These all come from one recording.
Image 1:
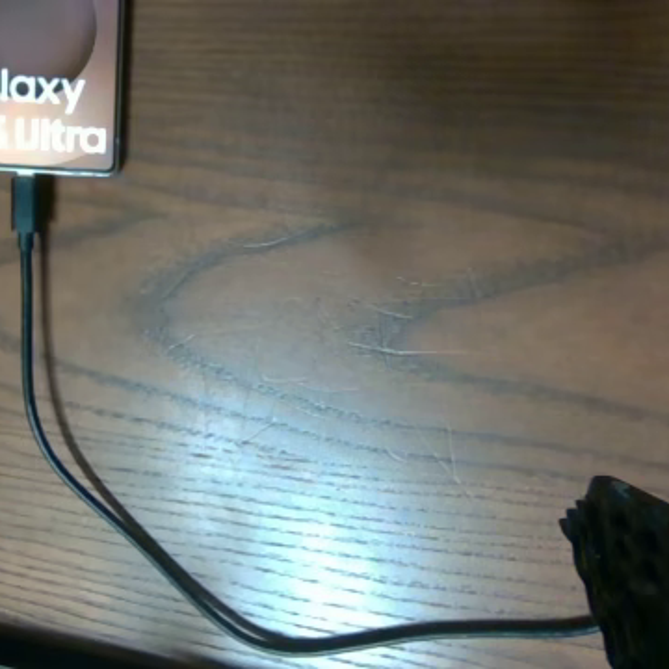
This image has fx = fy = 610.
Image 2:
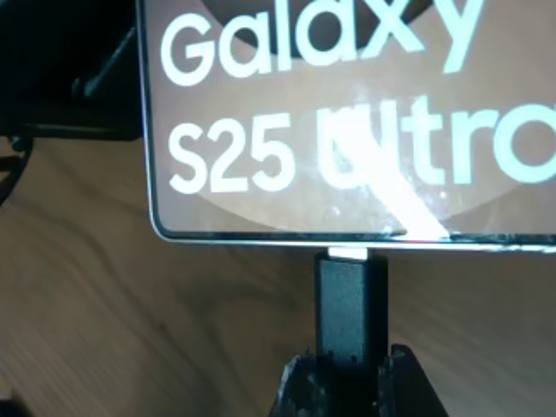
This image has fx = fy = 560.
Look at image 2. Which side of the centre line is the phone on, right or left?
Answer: right
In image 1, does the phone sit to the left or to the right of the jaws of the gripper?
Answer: left
